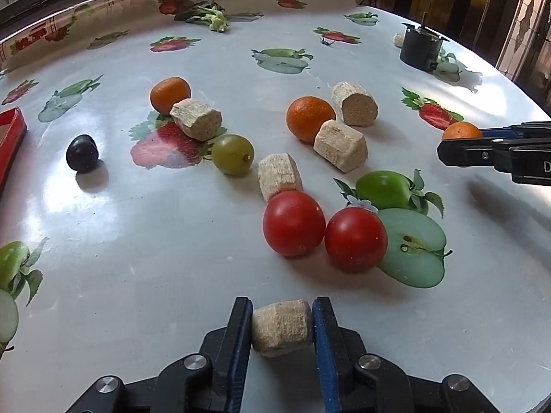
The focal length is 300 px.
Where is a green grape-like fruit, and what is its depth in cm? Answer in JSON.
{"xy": [232, 154], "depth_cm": 17.2}
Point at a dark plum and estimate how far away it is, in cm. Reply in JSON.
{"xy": [81, 152], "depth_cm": 17.1}
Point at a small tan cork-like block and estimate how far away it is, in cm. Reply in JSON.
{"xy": [282, 328], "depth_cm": 10.6}
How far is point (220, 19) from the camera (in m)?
0.379
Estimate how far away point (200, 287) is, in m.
0.139
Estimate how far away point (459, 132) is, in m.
0.184
